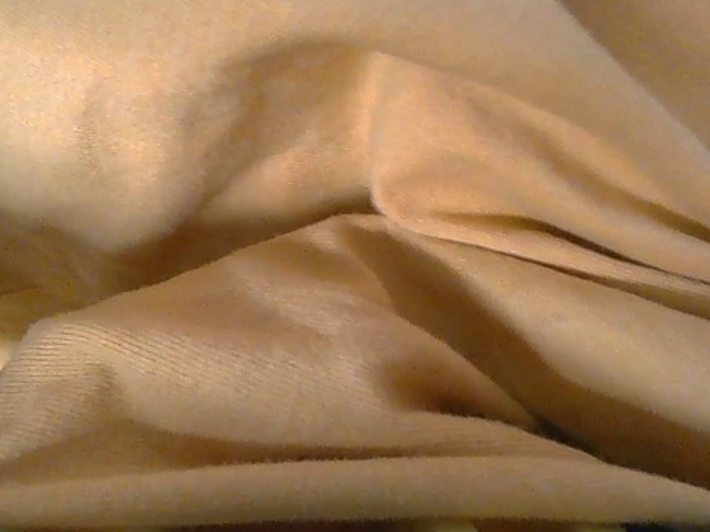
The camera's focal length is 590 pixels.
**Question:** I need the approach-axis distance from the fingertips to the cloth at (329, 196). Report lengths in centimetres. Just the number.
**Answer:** 1.7

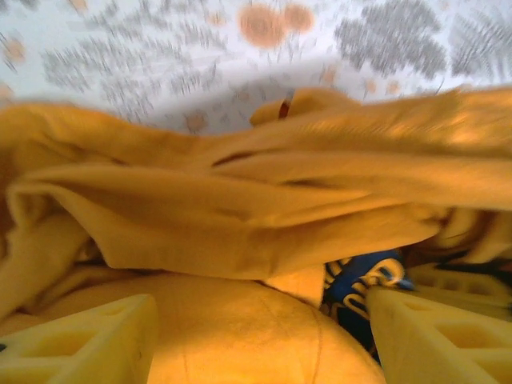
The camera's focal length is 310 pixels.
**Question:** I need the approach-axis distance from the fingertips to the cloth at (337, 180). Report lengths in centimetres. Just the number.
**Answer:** 6.6

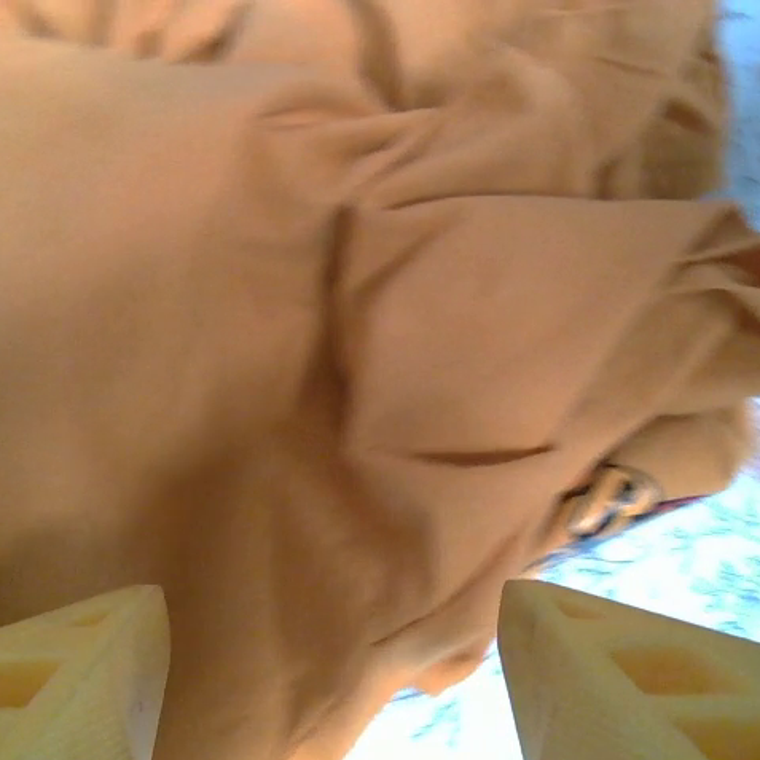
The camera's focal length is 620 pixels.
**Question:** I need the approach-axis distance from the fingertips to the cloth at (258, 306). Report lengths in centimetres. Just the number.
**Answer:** 9.6

